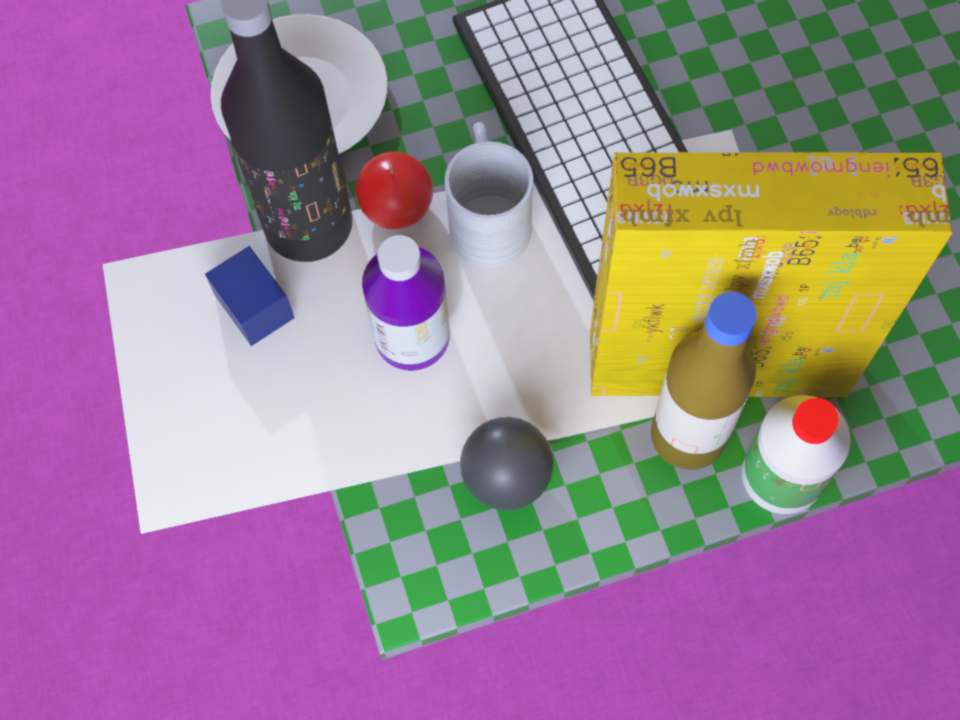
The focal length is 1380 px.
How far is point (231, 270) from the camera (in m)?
1.100
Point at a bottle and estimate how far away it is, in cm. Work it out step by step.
Location: (706, 386)
Edges: (668, 367), (748, 393)
Size in the image = sqrt((748 - 668)**2 + (393 - 367)**2) = 84 px
Real size ~ 5.7 cm
Distance from the camera = focal length * real size / size in the image = 1380 * 5.7 / 84 = 93.6 cm
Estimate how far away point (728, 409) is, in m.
0.955
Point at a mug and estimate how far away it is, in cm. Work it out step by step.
Location: (489, 192)
Edges: (489, 142), (489, 267)
Size in the image = 267 - 142 = 125 px
Real size ~ 10.4 cm
Distance from the camera = focal length * real size / size in the image = 1380 * 10.4 / 125 = 114.8 cm
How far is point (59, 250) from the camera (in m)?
2.200
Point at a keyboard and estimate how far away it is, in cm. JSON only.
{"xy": [567, 105], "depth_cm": 118.4}
